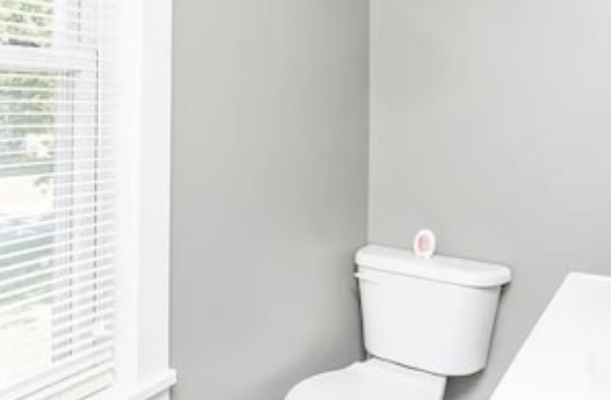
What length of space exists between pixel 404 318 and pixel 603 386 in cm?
107

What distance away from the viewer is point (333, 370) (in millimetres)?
2219

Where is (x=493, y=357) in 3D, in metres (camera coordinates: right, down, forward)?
(0.63, 0.52, 2.24)

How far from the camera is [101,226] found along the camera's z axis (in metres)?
1.35

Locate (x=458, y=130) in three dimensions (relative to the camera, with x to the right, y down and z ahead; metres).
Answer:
(0.53, -0.25, 2.18)

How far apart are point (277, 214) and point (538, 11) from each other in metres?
1.08

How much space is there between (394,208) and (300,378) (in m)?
0.69

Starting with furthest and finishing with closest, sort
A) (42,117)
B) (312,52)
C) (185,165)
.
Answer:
(312,52)
(185,165)
(42,117)

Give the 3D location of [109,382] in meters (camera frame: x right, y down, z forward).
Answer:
(-0.43, 0.39, 1.40)

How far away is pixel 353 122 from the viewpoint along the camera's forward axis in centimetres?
222

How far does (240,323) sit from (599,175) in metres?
1.20

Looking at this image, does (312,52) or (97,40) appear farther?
(312,52)

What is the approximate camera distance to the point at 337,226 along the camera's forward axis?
218 cm

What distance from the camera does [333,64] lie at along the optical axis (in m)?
2.06

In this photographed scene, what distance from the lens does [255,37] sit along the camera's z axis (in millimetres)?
1684

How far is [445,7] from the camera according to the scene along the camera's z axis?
214cm

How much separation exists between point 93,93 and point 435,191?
1.33 m

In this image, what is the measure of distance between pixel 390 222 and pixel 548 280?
550 millimetres

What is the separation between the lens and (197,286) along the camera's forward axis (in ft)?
5.17

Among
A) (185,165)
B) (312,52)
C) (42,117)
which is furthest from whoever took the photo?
(312,52)

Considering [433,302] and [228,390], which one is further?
[433,302]

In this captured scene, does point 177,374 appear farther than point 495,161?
No

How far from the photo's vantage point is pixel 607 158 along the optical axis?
199 centimetres
